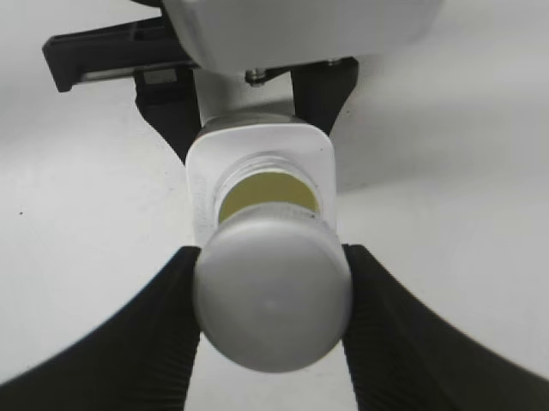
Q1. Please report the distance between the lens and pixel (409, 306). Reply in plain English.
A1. Pixel (409, 306) has a depth from the camera of 8.6 centimeters.

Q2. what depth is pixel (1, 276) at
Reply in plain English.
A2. Looking through the camera, pixel (1, 276) is about 26.7 centimeters away.

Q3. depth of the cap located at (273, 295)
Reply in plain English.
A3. The distance from the camera to the cap located at (273, 295) is 9.2 centimeters.

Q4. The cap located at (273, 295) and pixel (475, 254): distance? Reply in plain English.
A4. The distance of the cap located at (273, 295) from pixel (475, 254) is about 21.6 centimeters.

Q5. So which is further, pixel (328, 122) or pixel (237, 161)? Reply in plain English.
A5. From the camera's viewpoint, the farther of pixel (328, 122) and pixel (237, 161) is pixel (328, 122).

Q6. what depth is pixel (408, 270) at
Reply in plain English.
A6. Judging by eye, pixel (408, 270) is 26.9 centimeters from the camera.

